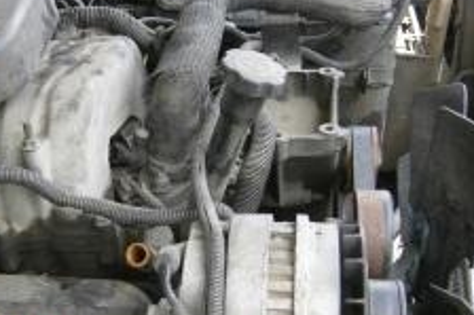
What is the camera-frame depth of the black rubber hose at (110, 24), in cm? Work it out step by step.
Opposite edges: (62, 10), (159, 41)
Real size across the view: about 11.3 cm
Apparent size = sqrt((159 - 62)^2 + (41 - 10)^2) = 102 px
Focal length: about 710 px
Depth = focal length * real size / apparent size = 710 * 11.3 / 102 = 78.7 cm
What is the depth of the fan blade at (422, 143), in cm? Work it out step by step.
Opposite edges: (467, 89), (409, 190)
Real size across the view: about 13.3 cm
Apparent size = sqrt((467 - 409)^2 + (190 - 89)^2) = 116 px
Depth = focal length * real size / apparent size = 710 * 13.3 / 116 = 81.4 cm
